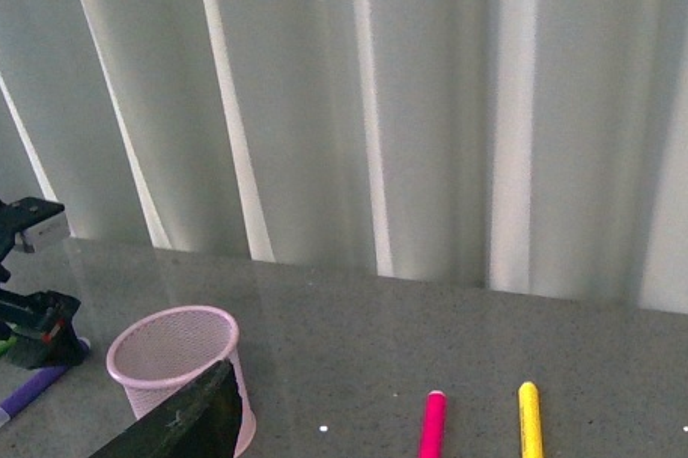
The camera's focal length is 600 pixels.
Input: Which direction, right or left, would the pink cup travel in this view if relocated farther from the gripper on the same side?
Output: Left
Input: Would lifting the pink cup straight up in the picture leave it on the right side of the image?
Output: No
